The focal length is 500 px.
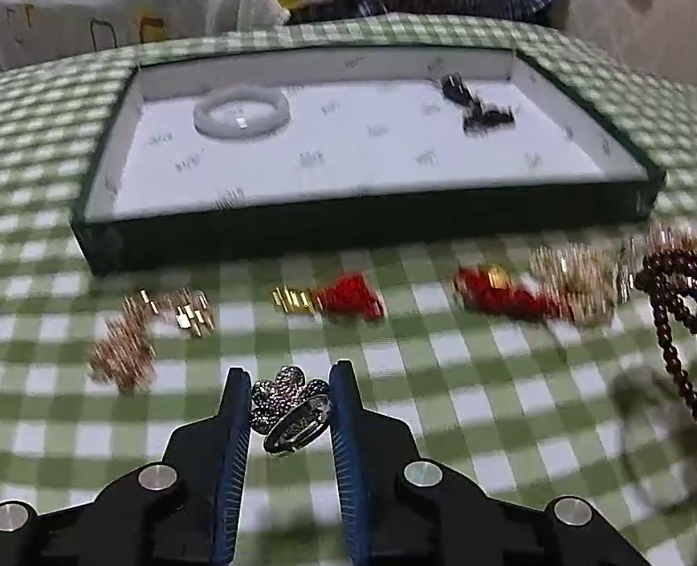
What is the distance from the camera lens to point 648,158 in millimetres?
265

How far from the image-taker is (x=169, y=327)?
202 millimetres

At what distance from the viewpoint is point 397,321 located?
8.35 inches

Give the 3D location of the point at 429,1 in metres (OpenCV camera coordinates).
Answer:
(0.177, -0.559, 0.865)

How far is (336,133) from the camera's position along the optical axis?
0.322 meters

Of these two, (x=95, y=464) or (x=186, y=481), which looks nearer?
(x=186, y=481)

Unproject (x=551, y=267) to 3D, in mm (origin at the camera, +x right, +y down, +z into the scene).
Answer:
(100, -7, 228)

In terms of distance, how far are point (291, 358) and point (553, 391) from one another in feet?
0.360

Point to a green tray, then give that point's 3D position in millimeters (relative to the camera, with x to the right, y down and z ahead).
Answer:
(364, 223), at (8, -28, 230)

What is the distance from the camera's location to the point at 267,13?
1.841 feet

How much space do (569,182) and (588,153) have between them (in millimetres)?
114

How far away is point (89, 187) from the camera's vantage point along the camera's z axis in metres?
0.221

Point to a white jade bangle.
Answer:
(242, 112)

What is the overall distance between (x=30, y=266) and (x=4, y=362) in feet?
0.211

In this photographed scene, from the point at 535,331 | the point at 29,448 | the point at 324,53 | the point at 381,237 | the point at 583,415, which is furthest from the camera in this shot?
the point at 324,53

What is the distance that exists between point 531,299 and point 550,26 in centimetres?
180.9

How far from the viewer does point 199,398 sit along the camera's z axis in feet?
0.590

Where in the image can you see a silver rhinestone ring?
(291,410)

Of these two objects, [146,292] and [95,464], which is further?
[146,292]

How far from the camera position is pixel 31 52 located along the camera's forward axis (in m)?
1.015
